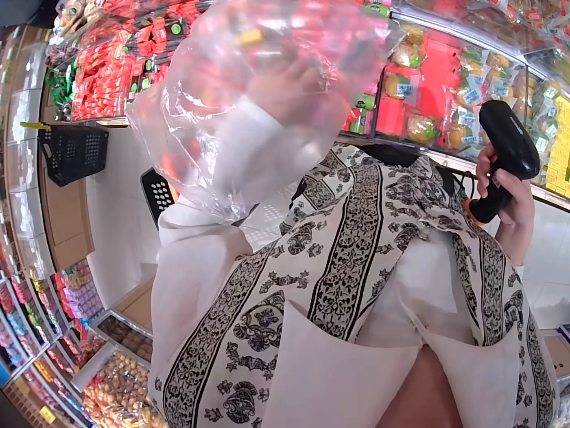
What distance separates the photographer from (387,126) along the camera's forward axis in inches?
16.71

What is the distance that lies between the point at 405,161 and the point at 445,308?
0.794 feet

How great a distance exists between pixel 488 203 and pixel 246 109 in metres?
0.330

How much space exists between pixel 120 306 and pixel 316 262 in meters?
1.568

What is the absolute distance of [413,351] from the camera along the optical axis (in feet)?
0.426

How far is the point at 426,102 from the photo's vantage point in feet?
1.262

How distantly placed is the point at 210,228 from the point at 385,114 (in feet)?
1.198

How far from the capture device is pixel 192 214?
0.324 metres

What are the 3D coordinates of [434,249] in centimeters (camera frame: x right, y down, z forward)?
(12.2, 3.0, 17.7)

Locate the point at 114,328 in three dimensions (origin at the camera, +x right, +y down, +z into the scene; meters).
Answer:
(-1.081, 0.683, 1.150)

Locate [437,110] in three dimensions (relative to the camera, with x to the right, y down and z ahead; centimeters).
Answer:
(28.5, -20.1, 38.2)

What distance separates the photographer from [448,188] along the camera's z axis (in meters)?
0.319

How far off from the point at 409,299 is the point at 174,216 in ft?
0.961

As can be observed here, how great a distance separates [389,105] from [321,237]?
34.5cm

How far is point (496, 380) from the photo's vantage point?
0.319 ft

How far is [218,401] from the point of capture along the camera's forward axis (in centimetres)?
13.6

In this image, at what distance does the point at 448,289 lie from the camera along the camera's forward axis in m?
0.162

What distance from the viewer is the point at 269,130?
286mm
